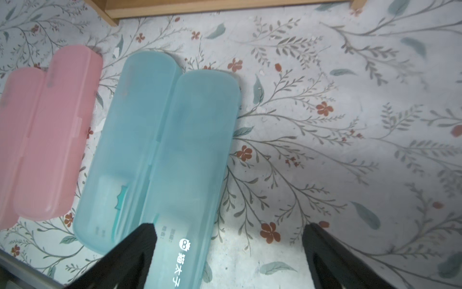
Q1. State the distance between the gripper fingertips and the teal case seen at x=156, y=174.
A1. 0.112 m

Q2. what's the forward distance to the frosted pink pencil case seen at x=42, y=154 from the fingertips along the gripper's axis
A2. 0.119 m

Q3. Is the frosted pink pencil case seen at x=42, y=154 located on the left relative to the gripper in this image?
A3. Yes

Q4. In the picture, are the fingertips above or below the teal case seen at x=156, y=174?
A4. Below

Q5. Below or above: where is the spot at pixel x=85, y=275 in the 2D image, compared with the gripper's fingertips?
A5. Below

